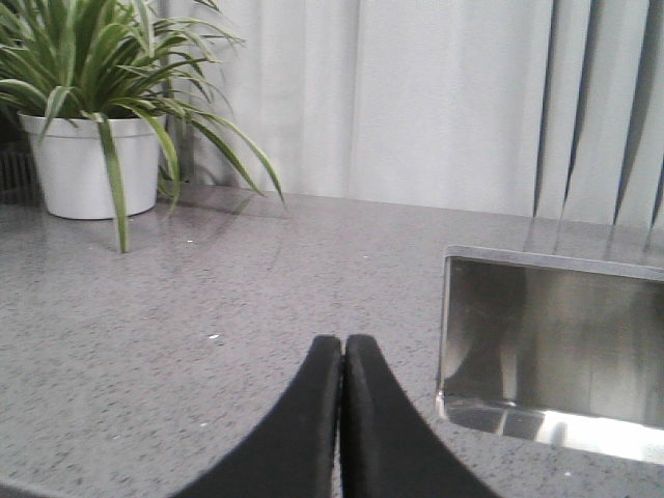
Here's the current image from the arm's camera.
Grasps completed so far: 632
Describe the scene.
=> A speckled grey countertop stretches back to a pale, pleated curtain or panel. A leafy green plant in a white pot stands at the back left, and a metallic rectangular basin or panel is at the right. Dark gripper fingers reach in from the bottom edge.
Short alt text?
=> Potted plant on a speckled grey countertop
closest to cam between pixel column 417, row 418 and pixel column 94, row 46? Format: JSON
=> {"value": "pixel column 417, row 418"}
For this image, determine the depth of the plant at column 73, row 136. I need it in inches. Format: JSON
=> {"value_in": 23.9}
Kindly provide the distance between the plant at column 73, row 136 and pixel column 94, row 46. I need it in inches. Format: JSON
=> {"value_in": 4.2}
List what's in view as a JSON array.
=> ["green leafy plant", "white pot", "speckled grey countertop", "metallic rectangular basin or panel", "pale pleated curtain or panel", "dark gripper fingers"]
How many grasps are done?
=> 632 grasps
